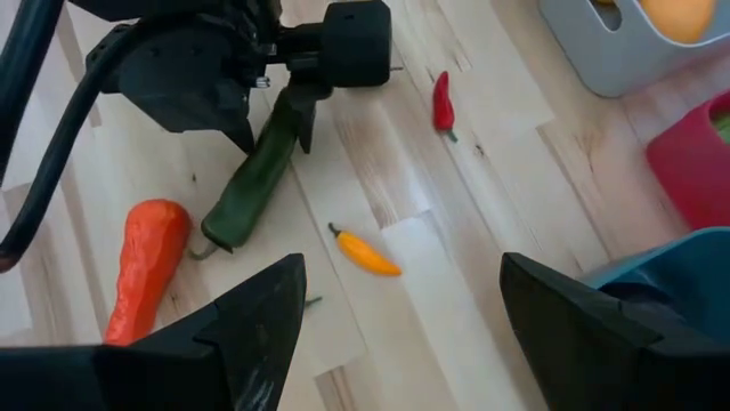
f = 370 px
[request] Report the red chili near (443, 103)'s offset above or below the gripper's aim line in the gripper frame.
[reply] You'd move 2.9cm up.
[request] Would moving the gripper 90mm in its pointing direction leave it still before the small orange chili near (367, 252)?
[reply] Yes.
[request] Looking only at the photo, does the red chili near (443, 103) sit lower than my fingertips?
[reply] No.
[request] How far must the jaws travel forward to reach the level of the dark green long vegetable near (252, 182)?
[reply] Estimated 15.8cm.
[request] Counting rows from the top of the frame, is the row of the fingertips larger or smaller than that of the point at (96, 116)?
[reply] The row number is larger for the fingertips.
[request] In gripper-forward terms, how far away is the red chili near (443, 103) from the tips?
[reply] I'd say 21.9cm.
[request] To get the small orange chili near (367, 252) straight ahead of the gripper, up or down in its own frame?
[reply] Shift down.
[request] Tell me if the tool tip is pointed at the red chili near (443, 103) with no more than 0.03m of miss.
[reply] No.
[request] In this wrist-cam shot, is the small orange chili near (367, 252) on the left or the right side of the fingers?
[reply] From what I can see, left.
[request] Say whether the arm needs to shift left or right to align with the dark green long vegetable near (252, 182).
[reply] Confirmed: left.
